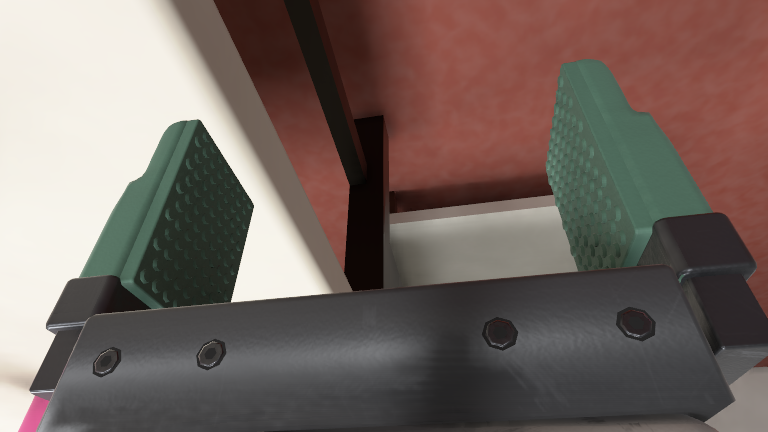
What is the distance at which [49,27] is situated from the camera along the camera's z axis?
6.67 inches

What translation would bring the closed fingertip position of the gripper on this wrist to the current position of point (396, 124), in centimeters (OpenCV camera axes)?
(3.4, -22.6, 106.7)

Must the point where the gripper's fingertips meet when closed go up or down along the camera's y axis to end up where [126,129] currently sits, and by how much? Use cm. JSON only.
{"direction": "up", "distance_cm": 2.0}

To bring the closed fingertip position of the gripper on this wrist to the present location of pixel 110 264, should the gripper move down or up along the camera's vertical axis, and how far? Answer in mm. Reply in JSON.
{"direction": "down", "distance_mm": 31}

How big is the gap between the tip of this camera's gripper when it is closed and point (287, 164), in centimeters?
15.9

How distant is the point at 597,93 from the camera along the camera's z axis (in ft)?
0.322

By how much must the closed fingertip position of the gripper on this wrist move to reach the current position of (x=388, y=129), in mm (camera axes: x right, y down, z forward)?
(13, -215, 1081)

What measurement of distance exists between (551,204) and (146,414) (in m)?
1.292

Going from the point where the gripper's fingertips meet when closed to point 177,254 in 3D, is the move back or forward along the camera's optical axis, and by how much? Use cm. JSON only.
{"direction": "back", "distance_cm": 2.5}

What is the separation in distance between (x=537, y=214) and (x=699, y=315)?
127.2 cm

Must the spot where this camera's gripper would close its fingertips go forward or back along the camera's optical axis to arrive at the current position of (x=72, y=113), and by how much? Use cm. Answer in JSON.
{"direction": "forward", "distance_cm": 7.1}

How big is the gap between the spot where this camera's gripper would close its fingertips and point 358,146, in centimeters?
86.2

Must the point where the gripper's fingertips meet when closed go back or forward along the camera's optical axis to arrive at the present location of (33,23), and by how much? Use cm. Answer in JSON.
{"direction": "forward", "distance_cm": 3.8}

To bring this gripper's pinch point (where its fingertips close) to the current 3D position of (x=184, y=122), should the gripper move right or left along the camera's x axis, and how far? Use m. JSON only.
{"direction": "left", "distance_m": 0.054}

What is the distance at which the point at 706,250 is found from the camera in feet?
0.228

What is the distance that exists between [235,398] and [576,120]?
0.089m

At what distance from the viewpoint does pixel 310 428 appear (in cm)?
6.1

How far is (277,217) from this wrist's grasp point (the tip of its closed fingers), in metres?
0.149

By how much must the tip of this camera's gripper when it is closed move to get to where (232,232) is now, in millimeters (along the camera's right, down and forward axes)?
(-45, 26, 3)

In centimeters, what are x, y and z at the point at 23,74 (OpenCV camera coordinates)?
(-15.1, -5.9, 18.5)
